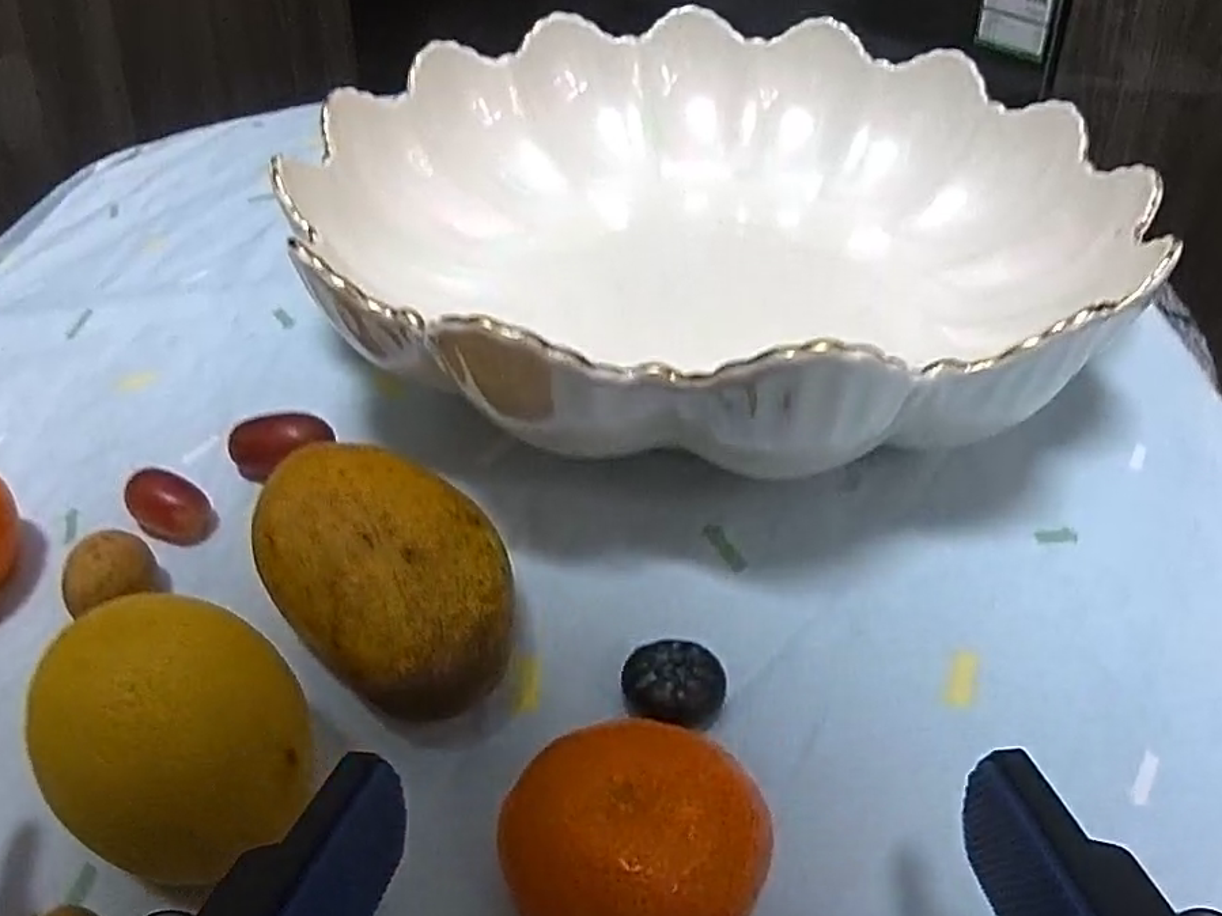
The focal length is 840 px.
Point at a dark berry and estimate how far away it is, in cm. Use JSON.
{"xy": [673, 678], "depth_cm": 16.8}
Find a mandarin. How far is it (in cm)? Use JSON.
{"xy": [632, 844], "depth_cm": 12.1}
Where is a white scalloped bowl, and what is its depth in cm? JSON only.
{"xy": [725, 409], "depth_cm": 16.2}
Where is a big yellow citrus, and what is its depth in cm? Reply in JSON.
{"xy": [169, 737], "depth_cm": 11.3}
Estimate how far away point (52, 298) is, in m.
0.281
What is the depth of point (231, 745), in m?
0.121
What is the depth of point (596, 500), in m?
0.217
